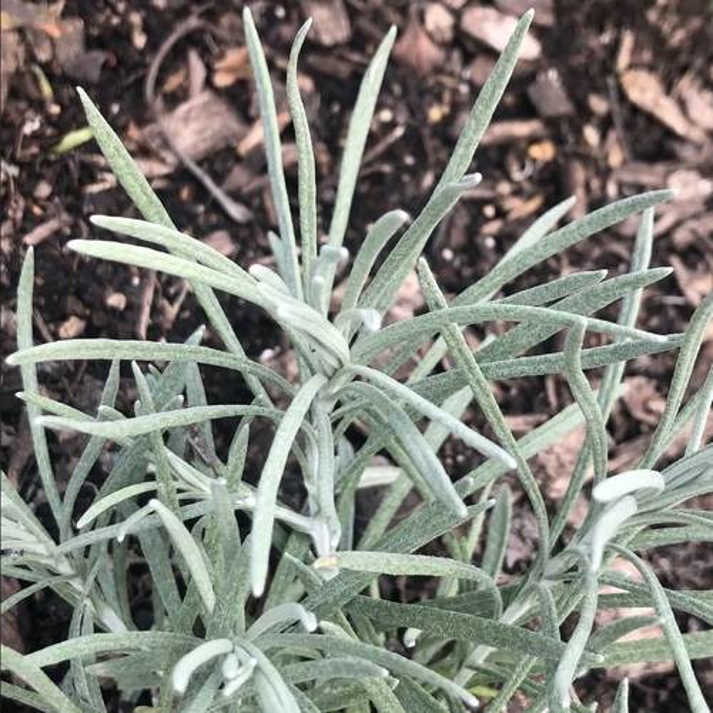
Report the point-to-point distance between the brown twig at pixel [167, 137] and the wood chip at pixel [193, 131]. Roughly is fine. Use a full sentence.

The distance separating the brown twig at pixel [167, 137] and the wood chip at pixel [193, 131] is roughly 7 millimeters.

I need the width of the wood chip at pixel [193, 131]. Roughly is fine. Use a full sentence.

A grasp on the wood chip at pixel [193, 131] requires a jaw opening of about 16 millimeters.

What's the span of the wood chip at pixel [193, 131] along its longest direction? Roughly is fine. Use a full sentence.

A ruler laid along the wood chip at pixel [193, 131] would read about 30 millimeters.

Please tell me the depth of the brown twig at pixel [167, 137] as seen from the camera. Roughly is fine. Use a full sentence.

By my estimate, the brown twig at pixel [167, 137] is 336 millimeters from the camera.

